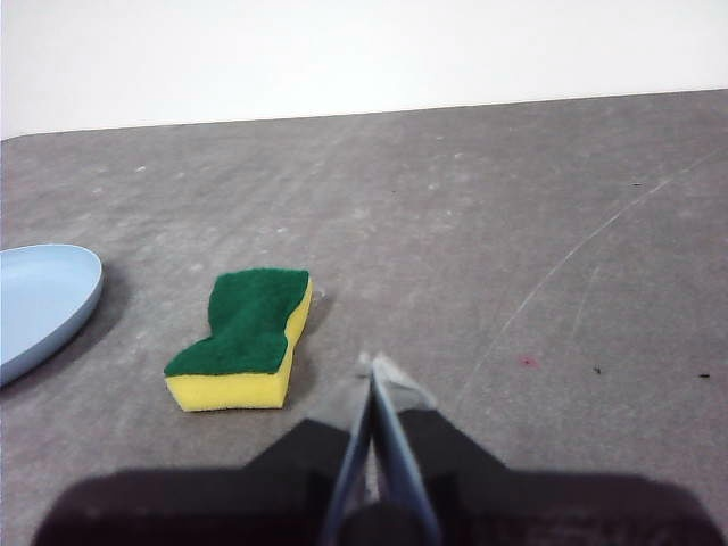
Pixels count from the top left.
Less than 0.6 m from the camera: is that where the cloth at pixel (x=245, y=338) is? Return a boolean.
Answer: true
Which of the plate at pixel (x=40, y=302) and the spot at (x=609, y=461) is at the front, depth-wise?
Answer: spot at (x=609, y=461)
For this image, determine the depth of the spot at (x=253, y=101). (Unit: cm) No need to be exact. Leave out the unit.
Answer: 83
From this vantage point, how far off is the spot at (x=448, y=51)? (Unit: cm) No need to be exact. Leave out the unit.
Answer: 72
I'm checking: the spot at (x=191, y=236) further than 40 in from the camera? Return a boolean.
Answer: false
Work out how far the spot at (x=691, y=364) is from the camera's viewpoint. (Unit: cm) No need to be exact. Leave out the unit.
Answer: 28
